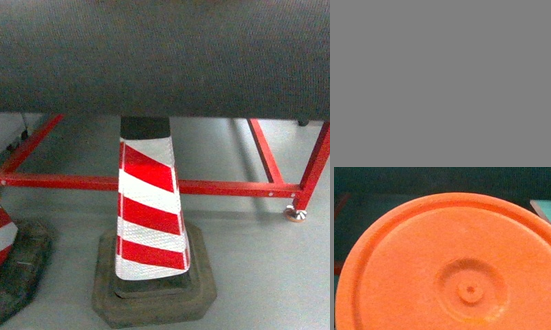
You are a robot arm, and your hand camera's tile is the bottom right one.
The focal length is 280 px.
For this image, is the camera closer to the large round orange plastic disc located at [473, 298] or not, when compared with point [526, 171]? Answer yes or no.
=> Yes.
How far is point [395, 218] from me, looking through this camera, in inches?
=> 2.6 inches.
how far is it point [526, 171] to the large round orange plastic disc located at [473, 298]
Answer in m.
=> 0.153 meters.
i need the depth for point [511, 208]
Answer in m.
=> 0.069 meters.
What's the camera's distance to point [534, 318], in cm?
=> 6.5 centimeters.
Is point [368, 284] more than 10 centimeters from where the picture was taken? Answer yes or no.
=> No.
